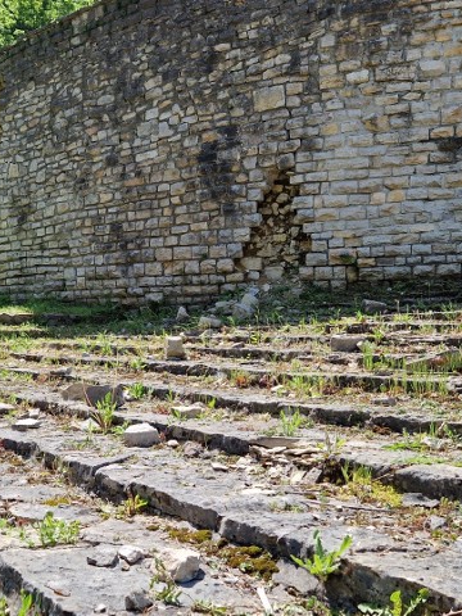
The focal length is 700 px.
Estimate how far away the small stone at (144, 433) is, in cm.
310.0
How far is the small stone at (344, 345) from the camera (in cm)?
513.7
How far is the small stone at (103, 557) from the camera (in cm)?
179.2
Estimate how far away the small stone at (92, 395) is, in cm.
410.9
